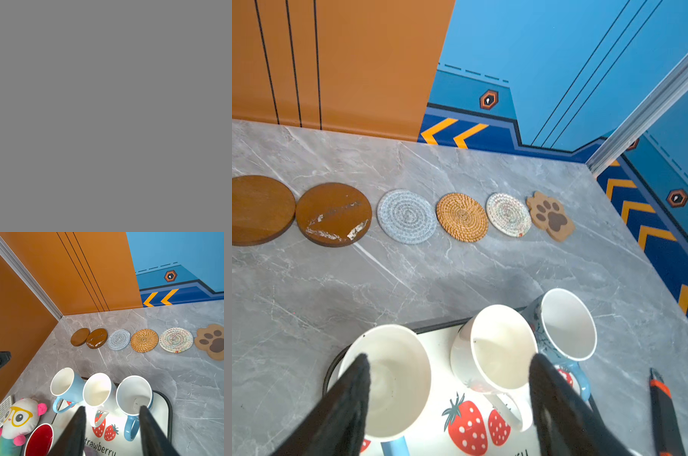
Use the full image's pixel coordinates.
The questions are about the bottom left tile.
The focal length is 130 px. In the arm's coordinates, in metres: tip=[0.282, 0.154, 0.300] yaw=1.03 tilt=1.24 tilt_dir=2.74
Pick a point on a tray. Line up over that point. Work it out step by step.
Tray: at (160, 412)
Going straight down, the gripper lands at: (158, 447)
Error right in the image: about 0.022 m
Error up in the image: about 0.066 m
Image right, in the arm's axes = (cos(yaw), sin(yaw)) = (cos(1.03), sin(1.03)) = (0.515, 0.857)
Image up, in the arm's axes = (-sin(yaw), cos(yaw)) = (-0.857, 0.515)
Move = error right * image right + error up * image up = 0.022 * (0.515, 0.857) + 0.066 * (-0.857, 0.515) = (-0.045, 0.053) m
Target = tip + move = (0.282, 0.154) + (-0.045, 0.053) = (0.237, 0.207) m
Distance to move = sqrt((-0.045)^2 + 0.053^2) = 0.070 m
Lined up before the move (within 0.02 m)? 0.070 >= 0.02, so no
